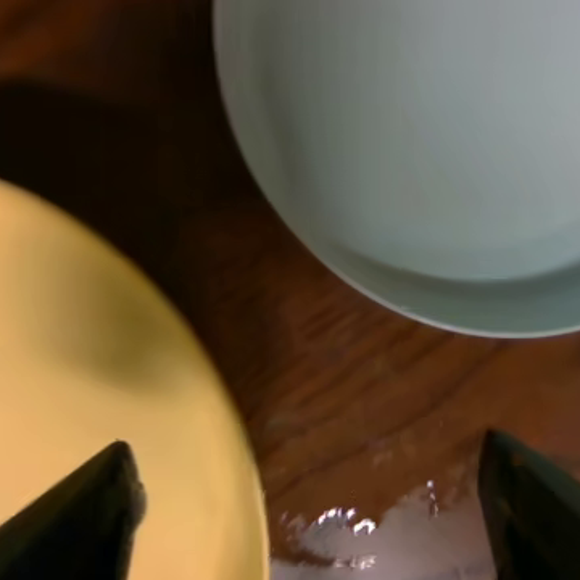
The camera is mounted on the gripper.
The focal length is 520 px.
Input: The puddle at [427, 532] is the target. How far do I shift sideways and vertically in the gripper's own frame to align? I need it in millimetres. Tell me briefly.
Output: It's 48 millimetres right and 85 millimetres down.
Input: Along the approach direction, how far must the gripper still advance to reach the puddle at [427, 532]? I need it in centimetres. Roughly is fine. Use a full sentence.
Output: Depth-wise, along the approach, the puddle at [427, 532] lies in front of the fingers by 6 centimetres.
